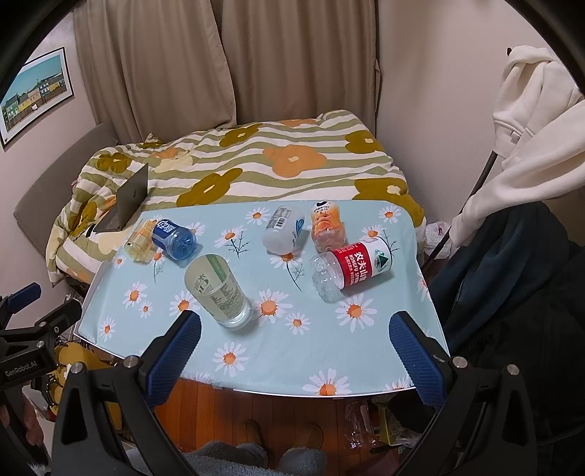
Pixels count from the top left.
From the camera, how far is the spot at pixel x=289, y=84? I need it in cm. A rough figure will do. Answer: It's about 124 centimetres away.
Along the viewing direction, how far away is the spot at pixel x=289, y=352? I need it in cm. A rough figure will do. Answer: It's roughly 30 centimetres from the lens.
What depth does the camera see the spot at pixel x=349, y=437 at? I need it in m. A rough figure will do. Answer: It's 0.70 metres away.
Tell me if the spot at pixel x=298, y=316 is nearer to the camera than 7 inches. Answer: No
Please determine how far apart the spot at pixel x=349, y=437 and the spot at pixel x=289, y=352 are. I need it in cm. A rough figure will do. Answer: approx 81 centimetres
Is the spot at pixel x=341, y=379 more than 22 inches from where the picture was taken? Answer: No
